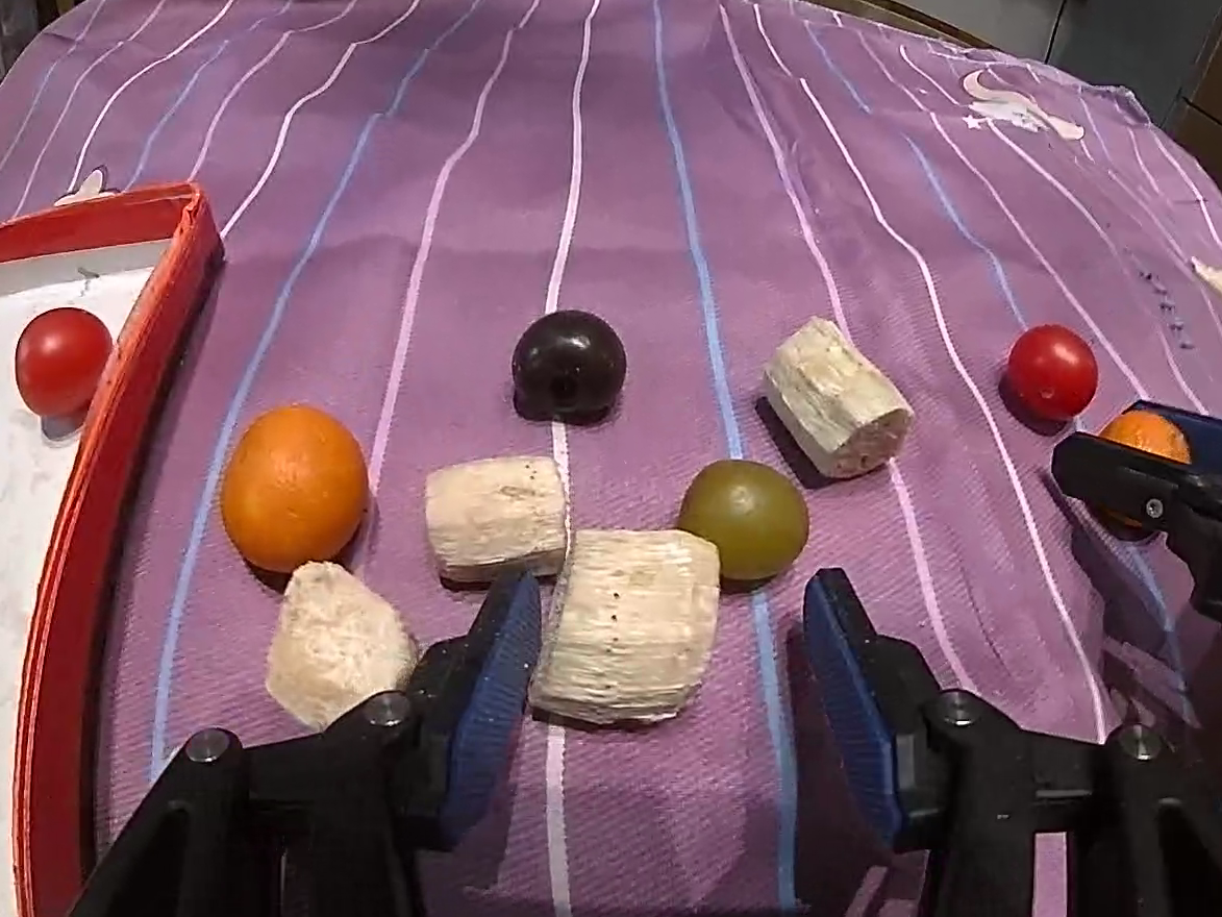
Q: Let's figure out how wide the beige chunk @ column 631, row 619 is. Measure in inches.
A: 1.1 in
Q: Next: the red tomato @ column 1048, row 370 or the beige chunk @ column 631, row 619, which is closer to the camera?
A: The beige chunk
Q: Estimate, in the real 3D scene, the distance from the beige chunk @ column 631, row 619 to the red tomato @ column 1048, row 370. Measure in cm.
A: 15.0 cm
